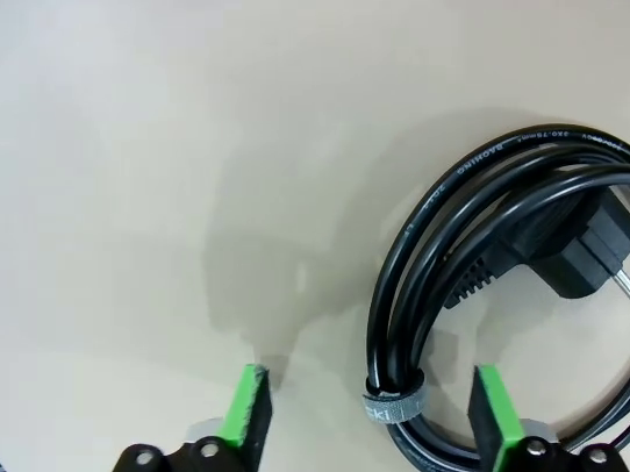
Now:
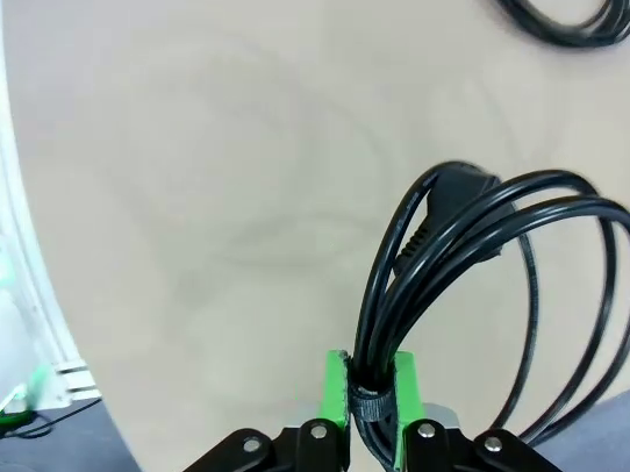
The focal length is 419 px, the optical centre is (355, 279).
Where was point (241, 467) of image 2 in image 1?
on the gripper
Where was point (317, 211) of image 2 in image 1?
[252, 173]
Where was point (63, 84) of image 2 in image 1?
out of view
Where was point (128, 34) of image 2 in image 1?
out of view
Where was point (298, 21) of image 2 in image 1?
out of view
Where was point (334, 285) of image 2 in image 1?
[300, 329]
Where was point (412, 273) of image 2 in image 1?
moved
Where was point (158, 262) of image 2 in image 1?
[9, 284]
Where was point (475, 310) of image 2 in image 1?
[582, 368]
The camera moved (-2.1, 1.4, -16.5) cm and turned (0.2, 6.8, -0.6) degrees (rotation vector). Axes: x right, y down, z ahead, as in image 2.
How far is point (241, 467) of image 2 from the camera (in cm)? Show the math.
Match in image 1: it moves with the camera, so can't triangulate
Estimated depth ≈ 9.0 cm
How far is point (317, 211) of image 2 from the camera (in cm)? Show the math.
Match in image 1: (252, 173)
Lens distortion: small
With the camera's turn undone = (252, 173) rotated by (-0.2, -6.8, 0.6) degrees = (199, 169)
Disparity in x = 199 - 317 = -118 px
Pixels from centre = 199 - 355 = -156 px
Depth = (focal length × move right - pixels from centre × move ahead) / disparity = (419 × (-2.1) - (-156) × (-16.5)) / (-118) = (-879.9 - 2574) / (-118) = -3453.9 / (-118) = 29.3 cm
